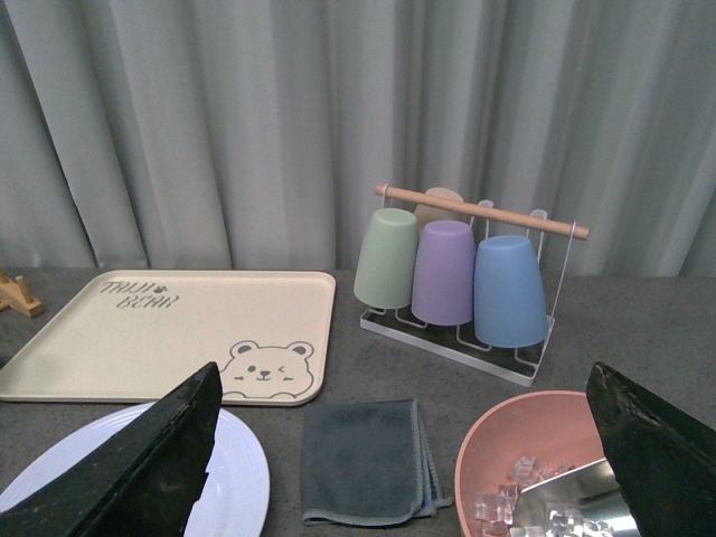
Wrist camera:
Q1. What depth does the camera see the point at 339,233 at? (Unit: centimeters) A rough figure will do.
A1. 74 cm

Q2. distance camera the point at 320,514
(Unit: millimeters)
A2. 373 mm

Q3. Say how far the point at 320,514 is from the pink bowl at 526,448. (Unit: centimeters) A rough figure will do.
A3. 18 cm

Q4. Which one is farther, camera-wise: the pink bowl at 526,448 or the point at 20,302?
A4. The point at 20,302

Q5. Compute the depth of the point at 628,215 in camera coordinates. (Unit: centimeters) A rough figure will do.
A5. 70 cm

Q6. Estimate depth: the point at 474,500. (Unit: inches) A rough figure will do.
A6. 14 in

